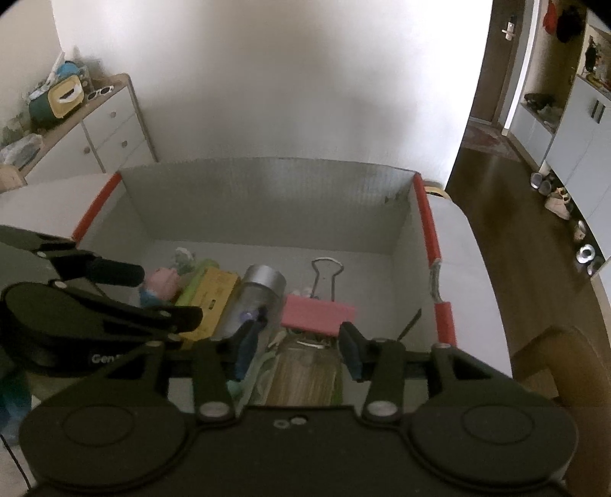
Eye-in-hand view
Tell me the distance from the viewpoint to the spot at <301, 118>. 96.4 centimetres.
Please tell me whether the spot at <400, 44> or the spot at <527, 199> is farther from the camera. The spot at <527, 199>.
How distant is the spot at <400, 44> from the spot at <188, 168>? 86.5 centimetres.
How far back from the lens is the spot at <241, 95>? 90.2 centimetres.
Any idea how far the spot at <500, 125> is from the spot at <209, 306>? 302.4 centimetres.
